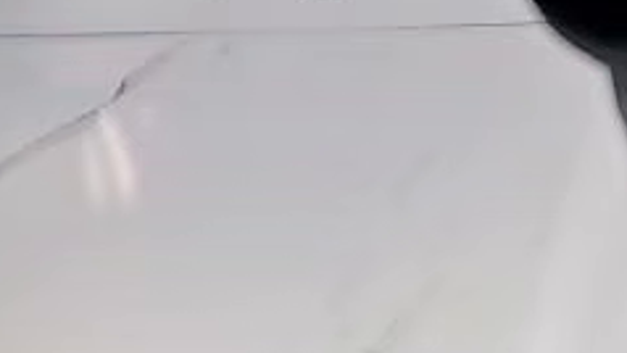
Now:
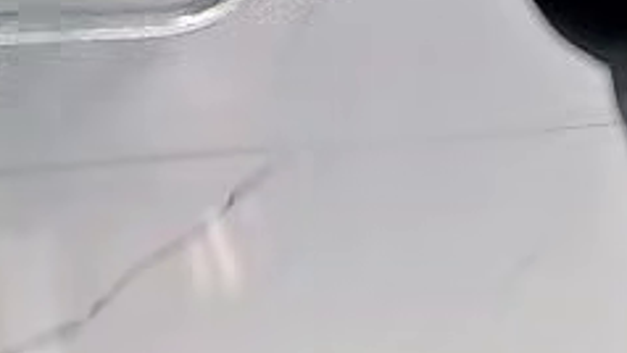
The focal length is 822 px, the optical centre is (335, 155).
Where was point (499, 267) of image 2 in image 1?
[399, 173]
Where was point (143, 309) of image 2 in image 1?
[24, 202]
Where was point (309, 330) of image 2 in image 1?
[203, 230]
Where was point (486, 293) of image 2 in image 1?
[384, 199]
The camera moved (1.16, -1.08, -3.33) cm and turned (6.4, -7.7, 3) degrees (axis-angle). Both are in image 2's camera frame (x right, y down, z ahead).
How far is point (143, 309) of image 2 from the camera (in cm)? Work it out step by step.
Match in image 1: (24, 202)
Lens distortion: small
Corrected for the turn = (24, 202) rotated by (-6.4, 7.7, -3) degrees = (147, 304)
Parallax in y = 304 - 309 = -5 px, too small to triangulate
Depth by eye ~ 73.0 cm
